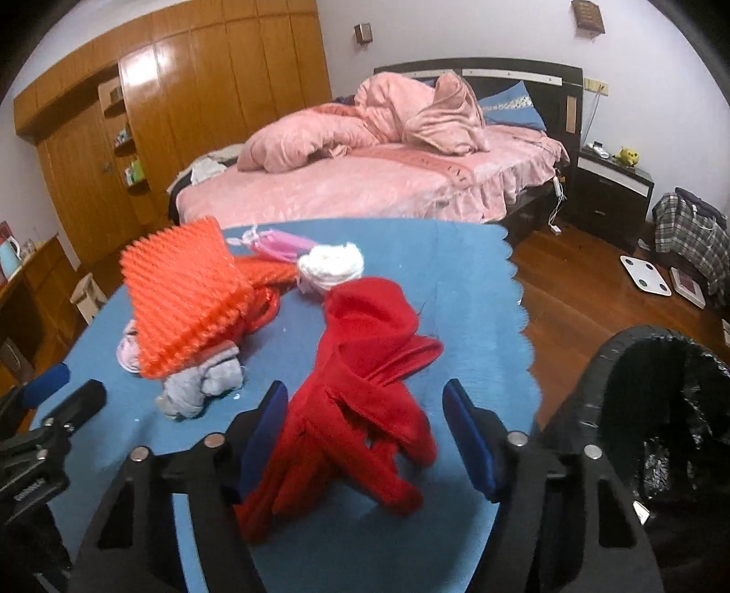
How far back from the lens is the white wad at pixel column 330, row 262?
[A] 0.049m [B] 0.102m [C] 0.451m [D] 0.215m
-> [D] 0.215m
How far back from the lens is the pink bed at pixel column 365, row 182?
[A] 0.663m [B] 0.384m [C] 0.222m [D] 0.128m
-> [A] 0.663m
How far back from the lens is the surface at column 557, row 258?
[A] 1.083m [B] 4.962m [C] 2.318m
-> [A] 1.083m
